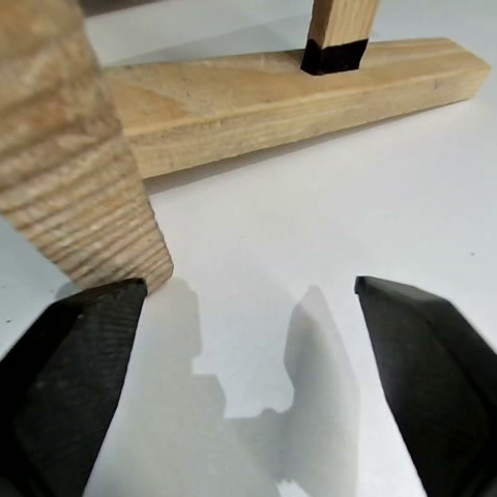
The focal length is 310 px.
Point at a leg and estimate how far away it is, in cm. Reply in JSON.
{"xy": [298, 88], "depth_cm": 13.4}
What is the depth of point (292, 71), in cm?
14.0
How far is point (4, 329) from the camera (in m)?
0.10
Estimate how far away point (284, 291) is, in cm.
11.9
